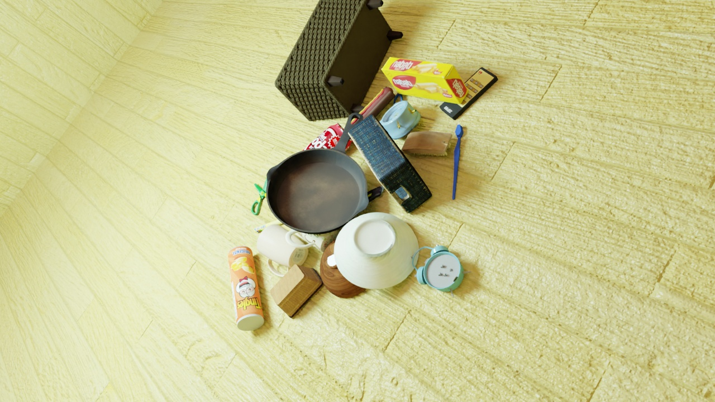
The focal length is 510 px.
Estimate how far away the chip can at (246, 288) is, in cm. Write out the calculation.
Edges: (238, 246), (251, 330)
Actual size parallel to the image plane ≈ 20.7 cm
Size in the image = √((251 − 238)² + (330 − 246)²) = 85 px
Depth = focal length × actual size ÷ size in the image = 510 × 20.7 ÷ 85 = 124.2 cm
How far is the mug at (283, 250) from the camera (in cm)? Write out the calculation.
Edges: (271, 224), (298, 265)
Actual size parallel to the image plane ≈ 11.7 cm
Size in the image = √((298 − 271)² + (265 − 224)²) = 49 px
Depth = focal length × actual size ÷ size in the image = 510 × 11.7 ÷ 49 = 121.8 cm
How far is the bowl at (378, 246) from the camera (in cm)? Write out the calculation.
Edges: (333, 248), (419, 248)
Actual size parallel to the image plane ≈ 17.4 cm
Size in the image = 419 − 333 = 86 px
Depth = focal length × actual size ÷ size in the image = 510 × 17.4 ÷ 86 = 103.2 cm
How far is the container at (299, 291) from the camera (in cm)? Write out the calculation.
Edges: (314, 269), (279, 307)
Actual size parallel to the image plane ≈ 11.5 cm
Size in the image = √((314 − 279)² + (307 − 269)²) = 52 px
Depth = focal length × actual size ÷ size in the image = 510 × 11.5 ÷ 52 = 112.8 cm
